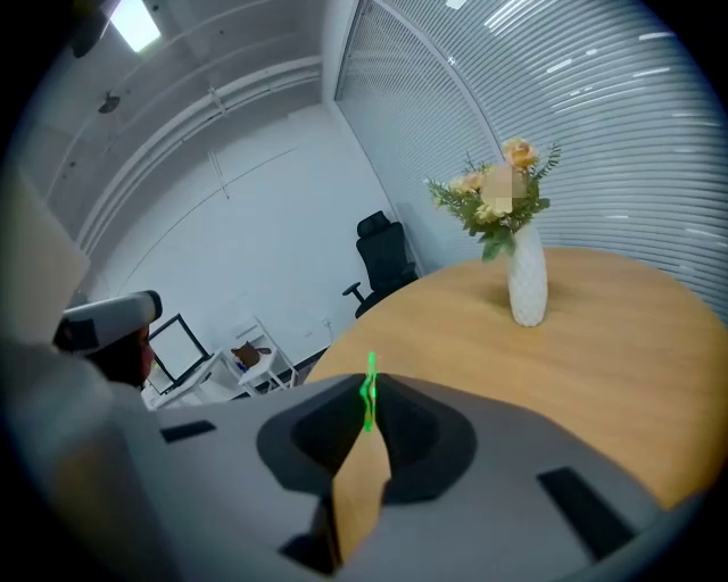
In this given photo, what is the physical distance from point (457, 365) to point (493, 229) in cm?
25.3

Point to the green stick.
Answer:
(370, 370)

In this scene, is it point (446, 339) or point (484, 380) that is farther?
point (446, 339)

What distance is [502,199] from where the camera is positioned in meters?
0.188

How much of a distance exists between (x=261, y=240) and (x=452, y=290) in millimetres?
1782

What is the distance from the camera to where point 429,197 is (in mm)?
1079

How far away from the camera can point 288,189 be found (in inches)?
60.14

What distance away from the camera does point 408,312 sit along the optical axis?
0.536 meters

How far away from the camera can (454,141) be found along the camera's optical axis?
654mm

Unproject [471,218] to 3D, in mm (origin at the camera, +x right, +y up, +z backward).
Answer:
(172, 115, -244)

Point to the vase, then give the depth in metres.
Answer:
(526, 288), 0.228 metres

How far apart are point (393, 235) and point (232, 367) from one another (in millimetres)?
2121

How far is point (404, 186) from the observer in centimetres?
125.5

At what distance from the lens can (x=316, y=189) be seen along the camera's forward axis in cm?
159.7

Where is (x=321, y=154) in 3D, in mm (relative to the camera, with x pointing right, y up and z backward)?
(-479, 1440, -1523)

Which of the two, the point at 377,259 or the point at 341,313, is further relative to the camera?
the point at 341,313

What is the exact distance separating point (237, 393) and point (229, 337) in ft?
2.528

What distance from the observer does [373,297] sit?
5.520 feet

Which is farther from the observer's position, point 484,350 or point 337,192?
point 337,192
